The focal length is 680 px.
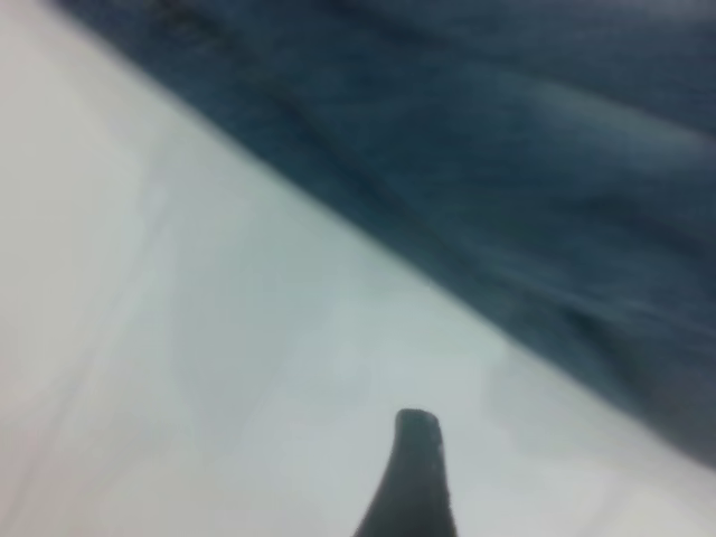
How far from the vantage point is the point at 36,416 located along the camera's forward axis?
0.352 meters

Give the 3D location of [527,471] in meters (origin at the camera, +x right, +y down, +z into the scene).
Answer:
(0.073, 0.082, 0.286)

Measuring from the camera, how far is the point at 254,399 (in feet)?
1.047

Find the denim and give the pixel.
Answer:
(503,168)

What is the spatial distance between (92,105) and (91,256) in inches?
2.92

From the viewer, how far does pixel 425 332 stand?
0.296 metres

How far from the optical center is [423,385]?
0.297 meters

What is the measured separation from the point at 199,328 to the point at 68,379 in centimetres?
7.8

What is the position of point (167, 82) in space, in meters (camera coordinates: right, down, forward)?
(-0.088, -0.092, 0.326)

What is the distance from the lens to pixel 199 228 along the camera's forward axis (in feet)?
1.060

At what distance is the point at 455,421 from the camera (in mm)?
294

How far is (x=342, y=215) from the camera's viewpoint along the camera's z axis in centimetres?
30.4

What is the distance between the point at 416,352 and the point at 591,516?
9.6 centimetres

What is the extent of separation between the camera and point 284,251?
312mm

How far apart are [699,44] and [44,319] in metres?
0.323
